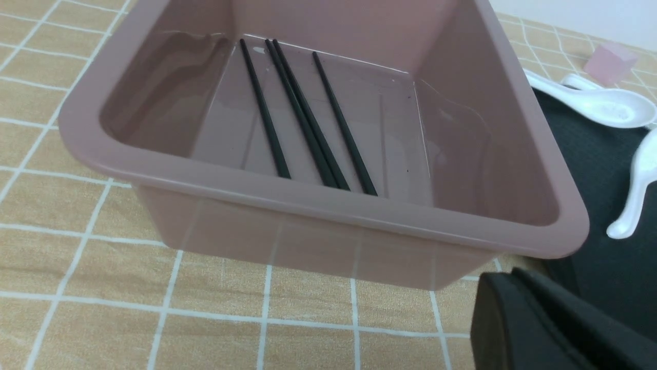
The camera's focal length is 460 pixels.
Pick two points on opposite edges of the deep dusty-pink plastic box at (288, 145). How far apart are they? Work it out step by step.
Real size ~ 23.5 cm
Edges: (65, 145), (557, 145)
Size in the image = 557 - 65 = 492 px
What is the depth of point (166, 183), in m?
0.17
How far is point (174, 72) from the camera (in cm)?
27.2
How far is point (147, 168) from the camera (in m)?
0.17
